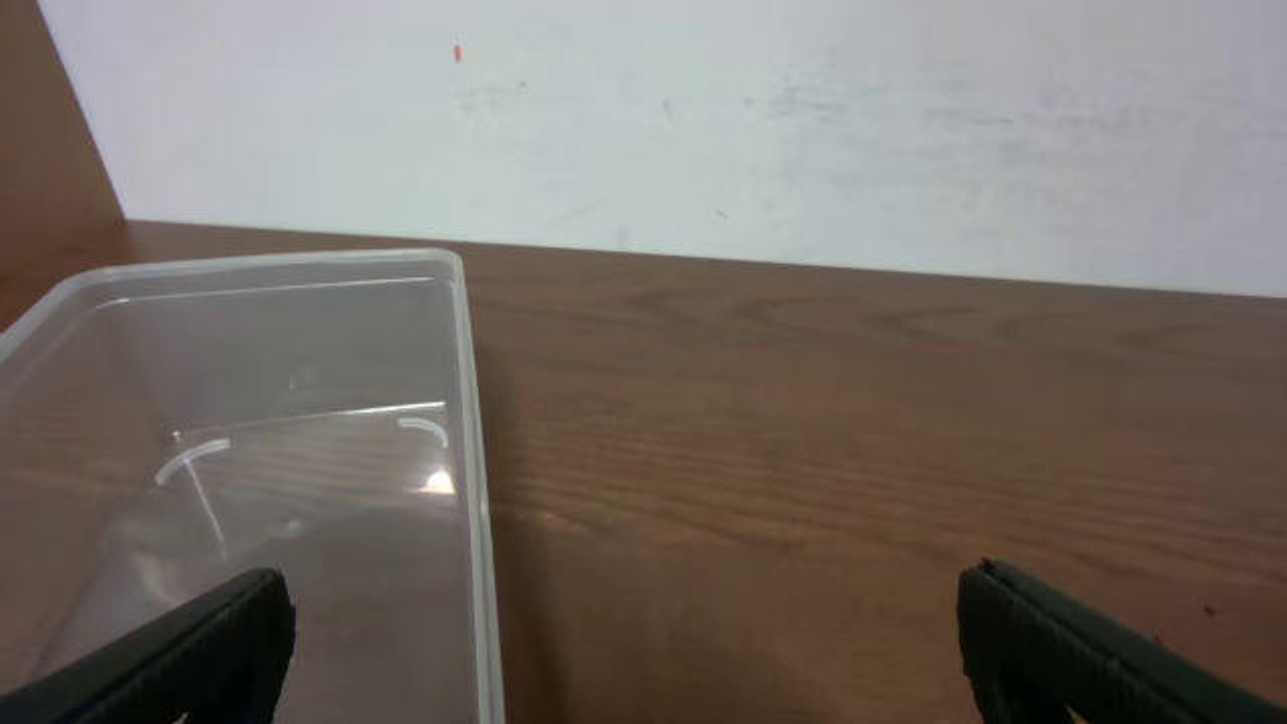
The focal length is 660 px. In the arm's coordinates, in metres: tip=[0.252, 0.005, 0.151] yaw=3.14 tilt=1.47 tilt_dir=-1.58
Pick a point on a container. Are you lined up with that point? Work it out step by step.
Container: at (238, 393)
Where the gripper would land if it went straight down: below the picture
Error right in the picture ≈ -0.229 m
Error up in the picture ≈ 0.245 m
Picture right, in the arm's axes = (cos(yaw), sin(yaw)) = (cos(3.14), sin(3.14)) = (-1.000, 0.002)
Picture up, in the arm's axes = (-sin(yaw), cos(yaw)) = (-0.002, -1.000)
Move = error right · picture right + error up · picture up = -0.229 · (-1.000, 0.002) + 0.245 · (-0.002, -1.000) = (0.229, -0.245) m
New position = tip + move = (0.252, 0.005) + (0.229, -0.245) = (0.481, -0.240) m
Length of the move = √(0.229² + (-0.245)²) = 0.335 m
Lined up (within 0.02 m)? 0.335 ≥ 0.02, so no
